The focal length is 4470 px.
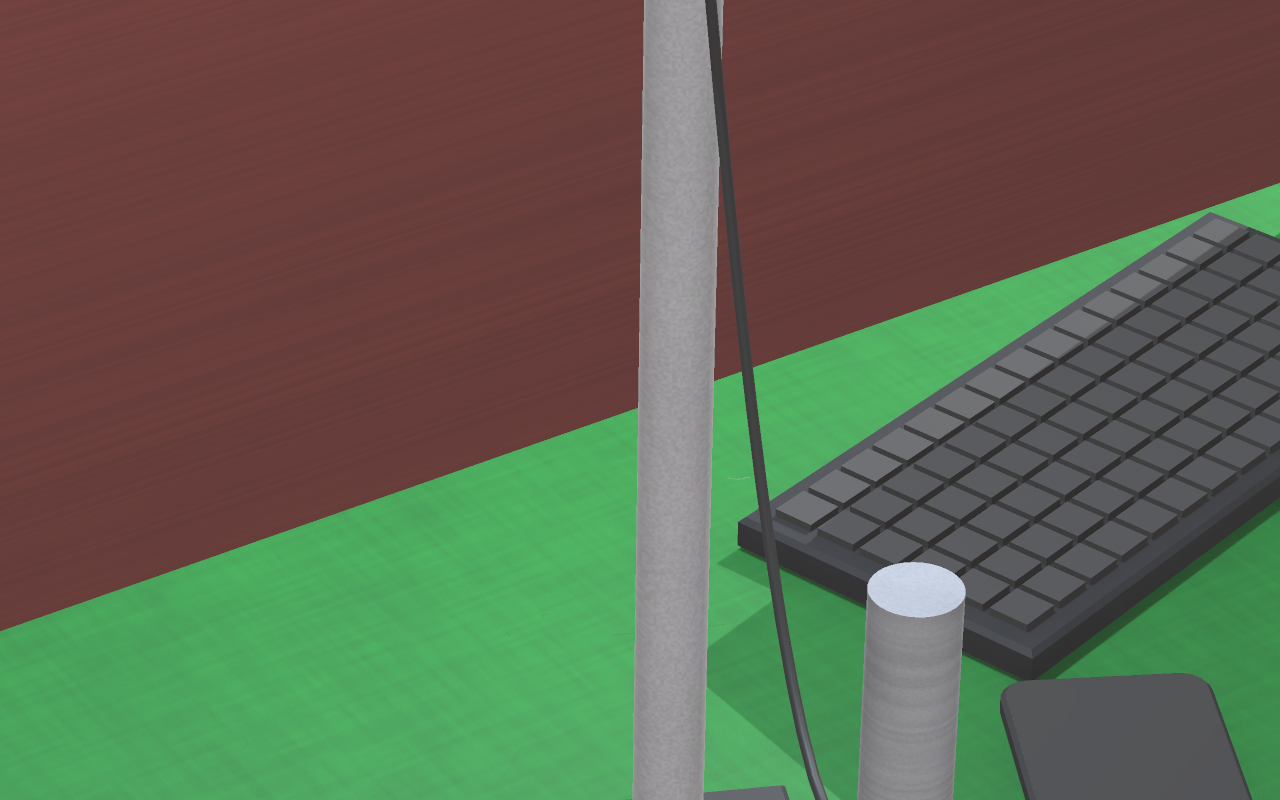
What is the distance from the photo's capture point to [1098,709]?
1.517 m

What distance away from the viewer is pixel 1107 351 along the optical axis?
170.3 centimetres

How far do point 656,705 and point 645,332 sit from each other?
0.425ft

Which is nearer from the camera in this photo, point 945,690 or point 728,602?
point 945,690

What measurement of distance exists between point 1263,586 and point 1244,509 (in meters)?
0.038

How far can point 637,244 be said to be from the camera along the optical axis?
5.811ft

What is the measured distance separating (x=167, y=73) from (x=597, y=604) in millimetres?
245

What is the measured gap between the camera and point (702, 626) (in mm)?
1349

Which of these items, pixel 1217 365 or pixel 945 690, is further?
pixel 1217 365

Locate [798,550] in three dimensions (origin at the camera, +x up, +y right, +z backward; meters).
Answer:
(-0.054, 0.056, -1.590)

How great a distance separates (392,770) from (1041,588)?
240mm

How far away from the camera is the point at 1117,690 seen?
1526mm

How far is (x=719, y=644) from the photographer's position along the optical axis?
156.1 cm

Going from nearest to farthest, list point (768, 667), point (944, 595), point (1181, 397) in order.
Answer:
1. point (944, 595)
2. point (768, 667)
3. point (1181, 397)

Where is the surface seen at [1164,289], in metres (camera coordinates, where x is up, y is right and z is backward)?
(0.043, 0.204, -1.741)

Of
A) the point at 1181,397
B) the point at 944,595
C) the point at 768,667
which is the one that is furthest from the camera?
the point at 1181,397

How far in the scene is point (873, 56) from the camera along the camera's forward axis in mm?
1800

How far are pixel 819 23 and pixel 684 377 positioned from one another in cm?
50.2

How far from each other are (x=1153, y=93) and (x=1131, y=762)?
48.8 centimetres

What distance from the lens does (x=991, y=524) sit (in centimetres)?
159.7

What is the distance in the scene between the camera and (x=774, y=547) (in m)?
1.177

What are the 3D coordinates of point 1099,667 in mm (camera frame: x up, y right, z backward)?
(-93, 159, -1552)
